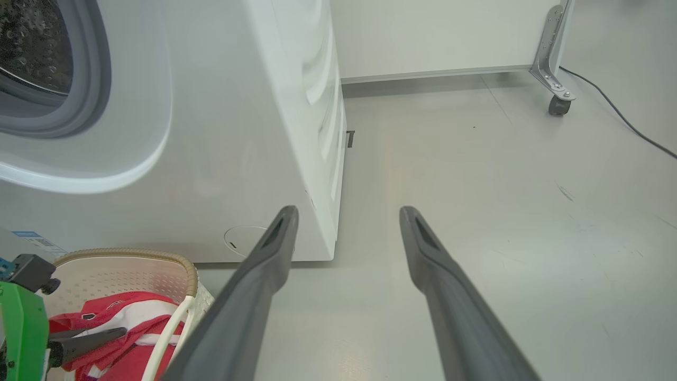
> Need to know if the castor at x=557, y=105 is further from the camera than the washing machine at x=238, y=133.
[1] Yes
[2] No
1
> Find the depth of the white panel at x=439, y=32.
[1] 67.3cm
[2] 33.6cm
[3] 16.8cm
1
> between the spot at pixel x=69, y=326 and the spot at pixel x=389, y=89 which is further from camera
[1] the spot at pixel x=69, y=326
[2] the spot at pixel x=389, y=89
2
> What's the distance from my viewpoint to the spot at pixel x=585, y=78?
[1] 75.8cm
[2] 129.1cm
1
